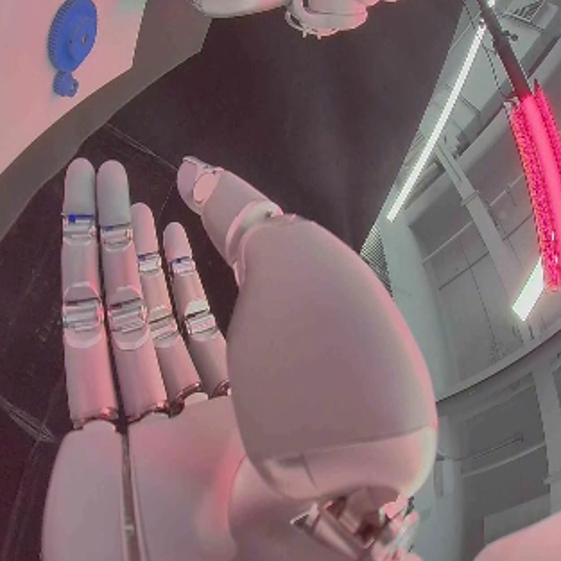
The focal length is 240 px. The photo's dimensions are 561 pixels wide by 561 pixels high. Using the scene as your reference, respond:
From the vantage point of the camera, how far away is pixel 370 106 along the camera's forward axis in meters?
0.999

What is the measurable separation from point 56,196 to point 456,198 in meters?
3.215

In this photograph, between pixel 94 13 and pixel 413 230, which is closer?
pixel 94 13

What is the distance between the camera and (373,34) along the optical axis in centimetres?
82.5

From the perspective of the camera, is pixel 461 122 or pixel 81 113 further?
pixel 461 122

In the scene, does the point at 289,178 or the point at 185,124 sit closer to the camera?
the point at 185,124

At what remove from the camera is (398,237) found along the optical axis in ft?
7.303

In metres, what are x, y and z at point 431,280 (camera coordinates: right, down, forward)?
(1.685, 0.031, 2.441)

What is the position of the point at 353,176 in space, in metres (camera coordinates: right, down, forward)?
(0.386, -0.420, 1.170)

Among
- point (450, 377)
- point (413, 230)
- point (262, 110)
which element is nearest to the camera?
point (262, 110)

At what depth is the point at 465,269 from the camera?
221.7cm

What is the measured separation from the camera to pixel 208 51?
69.3cm

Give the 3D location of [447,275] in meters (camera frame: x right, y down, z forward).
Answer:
(1.839, -0.009, 2.339)

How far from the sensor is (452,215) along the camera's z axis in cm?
228.2

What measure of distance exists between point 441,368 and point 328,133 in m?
1.929

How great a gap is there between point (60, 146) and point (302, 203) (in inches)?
41.80

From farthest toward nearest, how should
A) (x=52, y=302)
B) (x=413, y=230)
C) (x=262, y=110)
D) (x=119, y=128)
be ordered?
(x=413, y=230) → (x=262, y=110) → (x=119, y=128) → (x=52, y=302)

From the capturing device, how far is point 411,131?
1114mm

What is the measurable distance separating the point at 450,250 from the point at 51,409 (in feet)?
10.349

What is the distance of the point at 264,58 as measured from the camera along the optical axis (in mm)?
782

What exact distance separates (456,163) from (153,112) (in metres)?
2.850

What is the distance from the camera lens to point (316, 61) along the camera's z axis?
840mm
